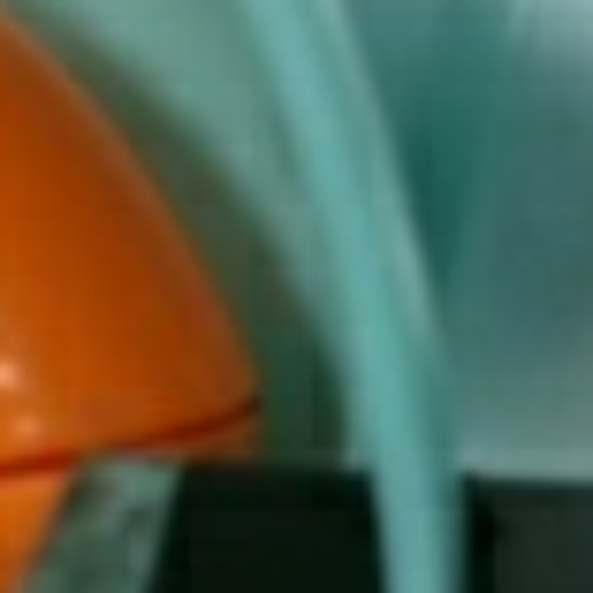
Work out how far the spot at (x=505, y=376) is from the camera's viewpoint. 10.2 cm
If I drew a straight line from the spot at (x=505, y=79) to the spot at (x=505, y=376), how long would it be? 2.6 cm
Please determine how far apart the spot at (x=475, y=300) and the spot at (x=543, y=247) are. 0.8 cm
Tell me the distance from the viewpoint to the spot at (x=444, y=209). 10.1 cm
